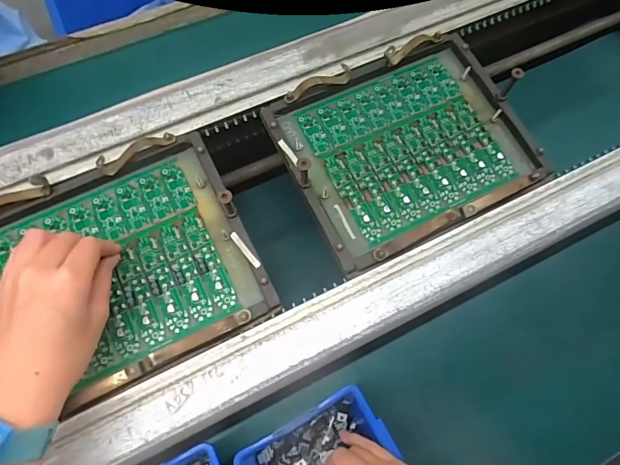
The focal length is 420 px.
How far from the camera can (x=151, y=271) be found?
0.35m

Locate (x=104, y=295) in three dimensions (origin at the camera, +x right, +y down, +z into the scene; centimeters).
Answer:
(-14.7, 4.5, 30.9)

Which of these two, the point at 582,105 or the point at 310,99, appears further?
the point at 582,105

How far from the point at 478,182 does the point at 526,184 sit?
0.04m

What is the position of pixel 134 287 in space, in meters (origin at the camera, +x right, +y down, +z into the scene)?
(-0.142, 0.045, 0.349)

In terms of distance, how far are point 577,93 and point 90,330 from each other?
685 mm

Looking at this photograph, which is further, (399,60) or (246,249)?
(399,60)

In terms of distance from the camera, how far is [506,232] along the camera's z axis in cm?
35.0

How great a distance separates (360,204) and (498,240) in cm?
12.2

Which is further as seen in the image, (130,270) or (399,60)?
(399,60)

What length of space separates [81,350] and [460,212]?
0.30 meters

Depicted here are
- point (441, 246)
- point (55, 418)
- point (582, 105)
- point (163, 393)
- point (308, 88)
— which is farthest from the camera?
point (582, 105)

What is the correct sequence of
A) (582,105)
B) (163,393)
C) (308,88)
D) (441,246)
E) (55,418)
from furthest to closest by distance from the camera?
(582,105) → (308,88) → (441,246) → (163,393) → (55,418)

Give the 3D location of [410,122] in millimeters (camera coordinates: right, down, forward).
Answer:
(98, -106, 399)

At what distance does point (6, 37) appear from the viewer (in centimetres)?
59.9

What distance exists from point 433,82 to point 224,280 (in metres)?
0.28

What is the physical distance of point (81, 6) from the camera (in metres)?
0.96

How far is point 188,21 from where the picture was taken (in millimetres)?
518

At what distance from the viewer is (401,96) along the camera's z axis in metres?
0.41

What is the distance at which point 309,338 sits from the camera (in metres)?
0.33

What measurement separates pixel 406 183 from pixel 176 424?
0.27 metres

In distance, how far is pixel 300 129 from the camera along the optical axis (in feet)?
1.30

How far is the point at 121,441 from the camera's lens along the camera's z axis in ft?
1.00
